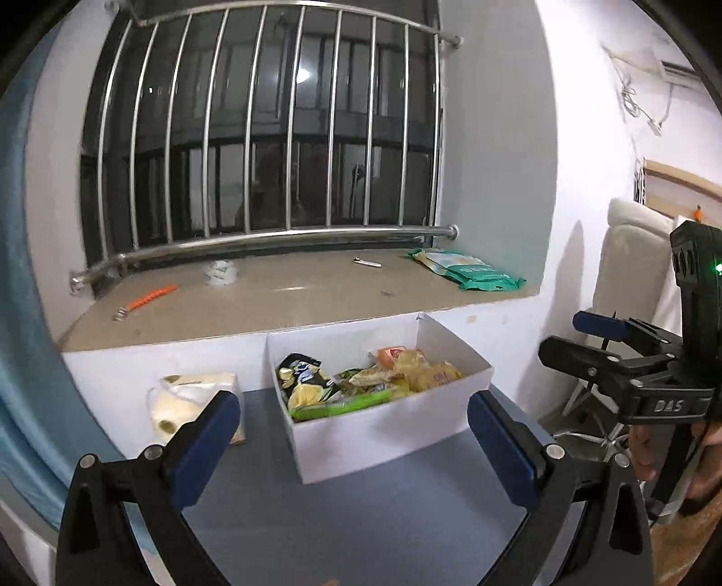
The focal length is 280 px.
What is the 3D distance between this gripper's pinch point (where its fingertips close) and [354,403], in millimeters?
177

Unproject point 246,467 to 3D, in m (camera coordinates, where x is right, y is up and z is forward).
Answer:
(-0.150, -0.213, 0.317)

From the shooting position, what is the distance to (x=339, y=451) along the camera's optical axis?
0.295 meters

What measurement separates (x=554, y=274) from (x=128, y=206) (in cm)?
131.5

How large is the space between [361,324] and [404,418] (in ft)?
0.676

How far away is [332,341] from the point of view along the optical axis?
0.471 meters

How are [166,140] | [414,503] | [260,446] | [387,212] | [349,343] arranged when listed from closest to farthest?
[414,503]
[260,446]
[349,343]
[166,140]
[387,212]

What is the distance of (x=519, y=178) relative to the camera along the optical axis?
0.651 meters

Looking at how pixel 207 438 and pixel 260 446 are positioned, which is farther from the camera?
pixel 260 446

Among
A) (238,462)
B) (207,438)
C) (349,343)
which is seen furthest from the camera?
(349,343)

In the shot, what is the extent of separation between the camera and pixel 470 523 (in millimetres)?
244

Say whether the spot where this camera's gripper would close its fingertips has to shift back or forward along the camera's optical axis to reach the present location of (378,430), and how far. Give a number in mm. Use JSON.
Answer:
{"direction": "forward", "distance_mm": 172}

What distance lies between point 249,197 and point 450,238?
748 mm

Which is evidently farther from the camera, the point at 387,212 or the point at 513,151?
the point at 387,212

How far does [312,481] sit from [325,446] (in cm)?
7.5

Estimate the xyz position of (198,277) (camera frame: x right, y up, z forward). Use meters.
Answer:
(-0.439, 0.097, 0.684)

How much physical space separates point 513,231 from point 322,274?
0.588m

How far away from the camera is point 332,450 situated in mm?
290

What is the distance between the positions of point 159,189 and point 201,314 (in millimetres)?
507

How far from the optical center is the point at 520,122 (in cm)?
57.6

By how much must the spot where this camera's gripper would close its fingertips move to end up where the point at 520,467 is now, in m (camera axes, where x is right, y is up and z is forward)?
(0.051, -0.013, -0.066)

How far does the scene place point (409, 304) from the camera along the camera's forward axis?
0.558 meters

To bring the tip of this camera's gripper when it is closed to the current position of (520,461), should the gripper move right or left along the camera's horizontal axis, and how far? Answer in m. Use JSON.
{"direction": "right", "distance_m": 0.051}

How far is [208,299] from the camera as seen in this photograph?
54.4 cm

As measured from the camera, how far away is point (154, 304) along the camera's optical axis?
1.685ft

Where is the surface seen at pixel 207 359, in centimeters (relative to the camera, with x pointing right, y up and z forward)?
(-24.8, -7.8, 41.3)

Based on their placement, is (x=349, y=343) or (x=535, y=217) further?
(x=535, y=217)
